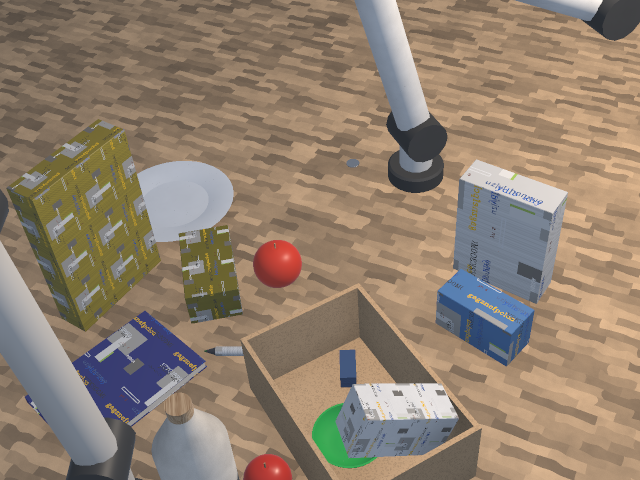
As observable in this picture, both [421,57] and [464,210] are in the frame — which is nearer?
[464,210]

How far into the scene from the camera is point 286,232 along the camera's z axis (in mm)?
1532

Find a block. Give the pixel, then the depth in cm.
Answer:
[347,368], 127.1 cm

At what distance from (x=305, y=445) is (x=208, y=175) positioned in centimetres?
70.2

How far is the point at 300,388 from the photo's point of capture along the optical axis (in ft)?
4.201

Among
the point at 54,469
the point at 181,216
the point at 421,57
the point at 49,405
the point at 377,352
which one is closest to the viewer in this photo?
the point at 49,405

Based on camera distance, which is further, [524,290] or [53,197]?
[524,290]

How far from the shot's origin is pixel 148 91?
6.187 feet

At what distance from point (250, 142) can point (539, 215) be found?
2.266 ft

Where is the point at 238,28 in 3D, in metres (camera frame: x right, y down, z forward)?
(-0.199, -0.517, 2.057)

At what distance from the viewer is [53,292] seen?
136.2cm

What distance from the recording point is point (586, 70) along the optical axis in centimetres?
183.8

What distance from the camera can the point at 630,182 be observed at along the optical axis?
61.83 inches

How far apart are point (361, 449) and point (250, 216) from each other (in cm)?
61.5

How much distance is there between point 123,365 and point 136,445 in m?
0.142

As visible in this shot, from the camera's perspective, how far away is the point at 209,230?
4.772 ft

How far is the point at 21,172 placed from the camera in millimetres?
1706

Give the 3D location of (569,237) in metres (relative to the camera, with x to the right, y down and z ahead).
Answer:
(0.439, -0.004, 1.478)
